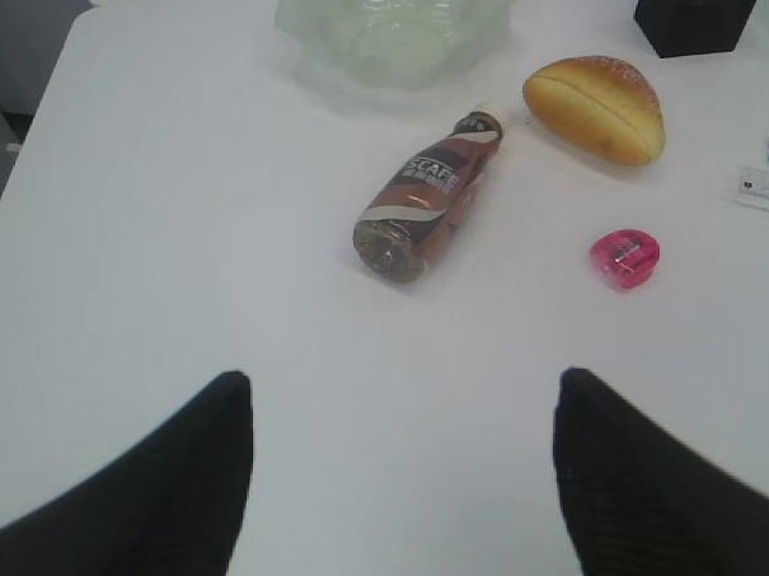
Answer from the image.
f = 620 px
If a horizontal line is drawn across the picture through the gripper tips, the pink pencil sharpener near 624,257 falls above it.
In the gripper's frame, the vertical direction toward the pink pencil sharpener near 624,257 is down.
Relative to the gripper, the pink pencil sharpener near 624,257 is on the right.
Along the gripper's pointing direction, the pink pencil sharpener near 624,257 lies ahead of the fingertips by 28.7 centimeters.
